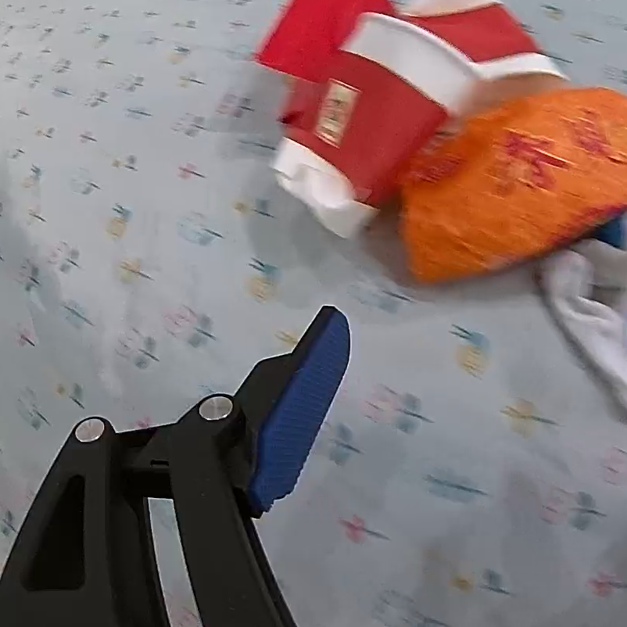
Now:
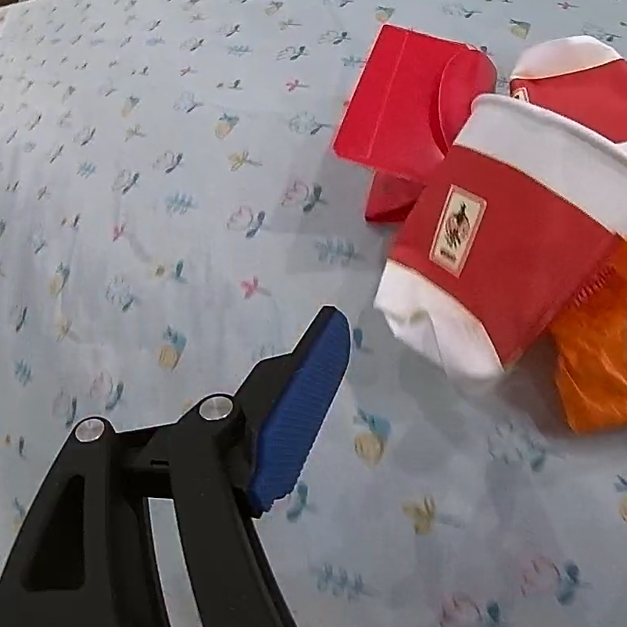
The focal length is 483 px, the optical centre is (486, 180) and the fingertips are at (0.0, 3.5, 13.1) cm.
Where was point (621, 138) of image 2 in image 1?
[483, 58]
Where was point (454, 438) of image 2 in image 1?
[323, 279]
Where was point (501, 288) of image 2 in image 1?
[362, 152]
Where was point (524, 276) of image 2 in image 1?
[379, 142]
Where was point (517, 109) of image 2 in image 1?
[387, 22]
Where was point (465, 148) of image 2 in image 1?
[346, 52]
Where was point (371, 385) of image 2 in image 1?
[268, 241]
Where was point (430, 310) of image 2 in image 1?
[309, 169]
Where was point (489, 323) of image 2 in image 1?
[352, 179]
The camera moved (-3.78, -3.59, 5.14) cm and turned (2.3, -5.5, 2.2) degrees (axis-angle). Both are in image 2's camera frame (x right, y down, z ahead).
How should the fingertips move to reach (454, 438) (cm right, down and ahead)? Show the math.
Match in image 1: (323, 279)
Lens distortion: too large to triangulate
Estimated depth ≈ 15.3 cm
Right of the camera ≈ -1.1 cm
Down from the camera ≈ 9.1 cm
From the fingertips = (right, down, depth) − fingertips = (-1.1, 9.1, 15.3) − (0.0, 3.5, 13.1) = (-1.1, 5.6, 2.2) cm
Between the fingers? no
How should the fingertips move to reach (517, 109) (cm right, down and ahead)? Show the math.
Match in image 1: (387, 22)
Lens distortion: too large to triangulate
Estimated depth ≈ 14.9 cm
Right of the camera = (x − centre x) × depth ÷ focal length = (517 − 486) × 14.9 ÷ 483 = 1.0 cm
Down from the camera = (y − centre y) × depth ÷ focal length = (109 − 180) × 14.9 ÷ 483 = -2.2 cm
From the fingertips = (right, down, depth) − fingertips = (1.0, -2.2, 14.9) − (0.0, 3.5, 13.1) = (1.0, -5.7, 1.8) cm
Between the fingers? no
